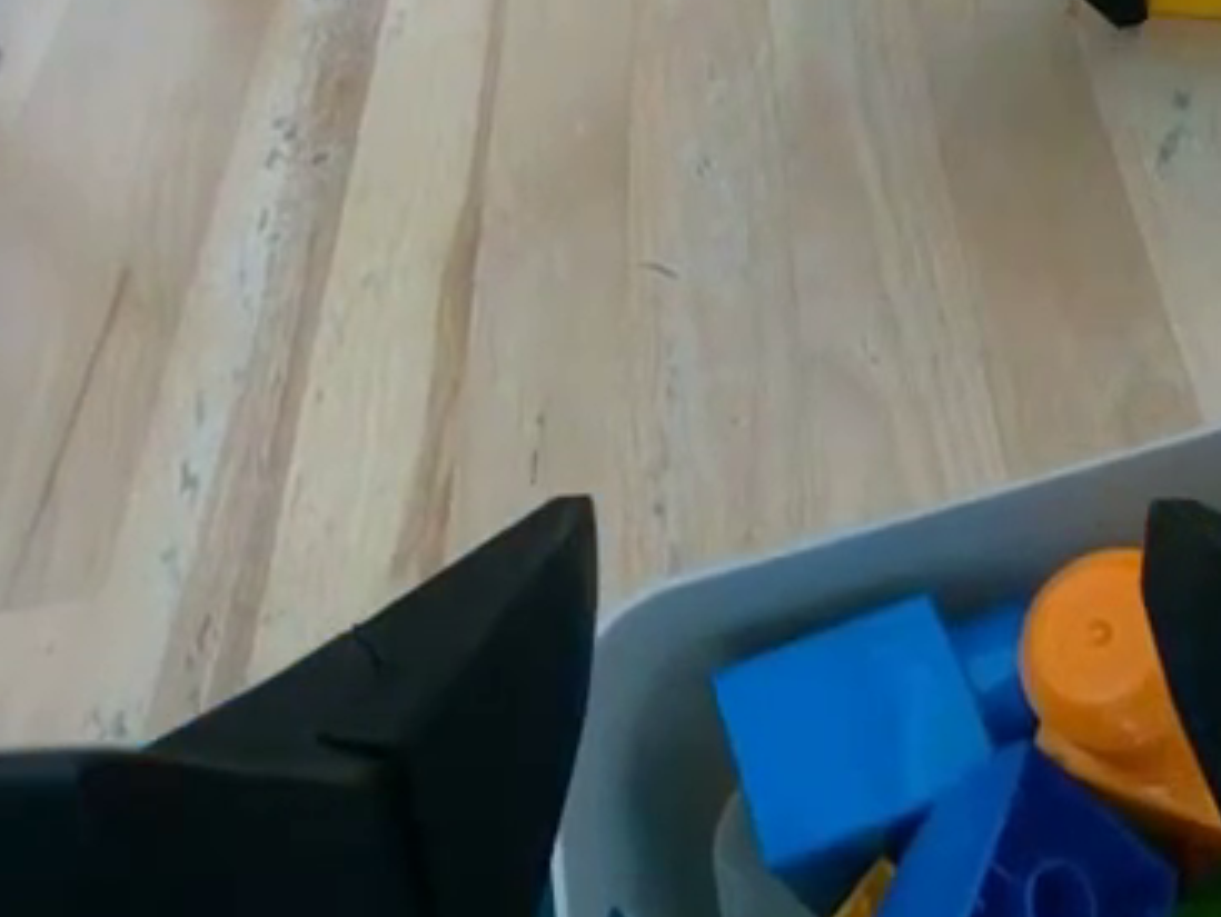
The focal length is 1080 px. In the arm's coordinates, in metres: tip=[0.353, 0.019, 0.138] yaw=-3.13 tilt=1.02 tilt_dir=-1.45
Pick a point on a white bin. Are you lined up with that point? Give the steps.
White bin: at (805, 591)
Spot straight below the gripper: (923, 743)
Gap right in the image ≈ -0.017 m
Gap up in the image ≈ 0.024 m
Image right, in the arm's axes = (cos(yaw), sin(yaw)) = (cos(-3.13), sin(-3.13)) = (-1.000, -0.012)
Image up, in the arm's axes = (-sin(yaw), cos(yaw)) = (0.012, -1.000)
Move = gap right * image right + gap up * image up = -0.017 * (-1.000, -0.012) + 0.024 * (0.012, -1.000) = (0.017, -0.024) m
Goal = tip + move = (0.353, 0.019) + (0.017, -0.024) = (0.370, -0.005) m
Distance to move = sqrt(0.017^2 + (-0.024)^2) = 0.029 m
Lined up (within 0.02 m)? 0.029 >= 0.02, so no
